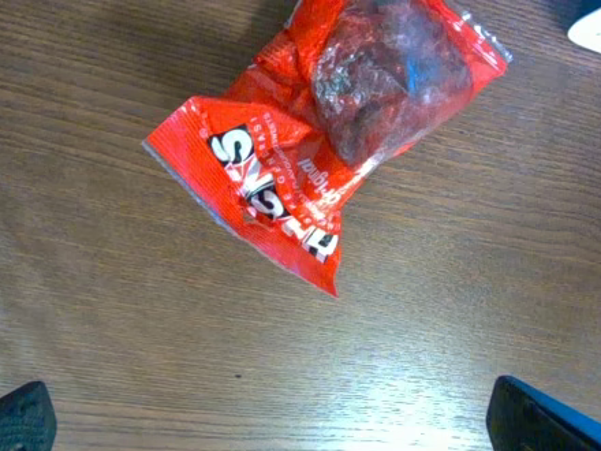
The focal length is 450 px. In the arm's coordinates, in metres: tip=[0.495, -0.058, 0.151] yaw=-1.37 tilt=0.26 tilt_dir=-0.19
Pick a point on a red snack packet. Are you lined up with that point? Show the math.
Red snack packet: at (374, 66)
Spot straight below the gripper: (245, 246)
Error right in the image ≈ 0.056 m
Error up in the image ≈ 0.090 m
Image right, in the arm's axes = (cos(yaw), sin(yaw)) = (cos(-1.37), sin(-1.37)) = (0.199, -0.980)
Image up, in the arm's axes = (-sin(yaw), cos(yaw)) = (0.980, 0.199)
Move = error right × image right + error up × image up = 0.056 × (0.199, -0.980) + 0.090 × (0.980, 0.199) = (0.099, -0.037) m
Goal = tip + move = (0.495, -0.058) + (0.099, -0.037) = (0.594, -0.095) m
Length of the move = √(0.099² + (-0.037)²) = 0.106 m
Lined up (within 0.02 m)? 0.106 ≥ 0.02, so no
